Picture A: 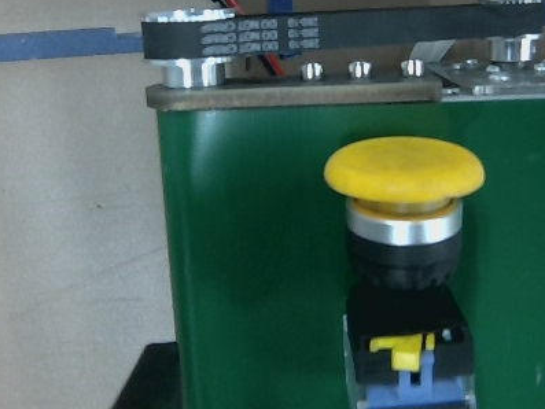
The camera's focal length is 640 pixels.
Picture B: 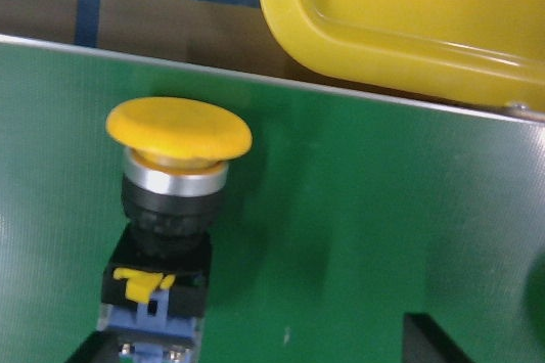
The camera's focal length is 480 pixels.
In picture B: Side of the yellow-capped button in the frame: left.
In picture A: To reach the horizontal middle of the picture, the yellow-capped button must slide left.
